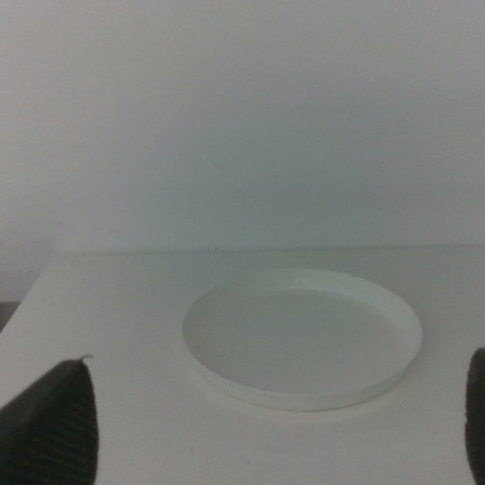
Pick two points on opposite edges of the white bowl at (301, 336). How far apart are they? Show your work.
True size ≈ 17.9 cm
Edge pixels: (185, 340), (421, 340)
Apparent size = 421 − 185 = 236 px
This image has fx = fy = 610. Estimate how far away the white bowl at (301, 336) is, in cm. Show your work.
Depth = focal length × true size ÷ apparent size = 610 × 17.9 ÷ 236 = 46.3 cm
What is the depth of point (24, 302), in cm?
54.6
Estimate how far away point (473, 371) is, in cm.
11.4
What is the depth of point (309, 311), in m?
0.517
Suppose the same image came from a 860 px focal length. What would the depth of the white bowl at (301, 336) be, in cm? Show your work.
Depth = focal length × true size ÷ apparent size = 860 × 17.9 ÷ 236 = 65.2 cm
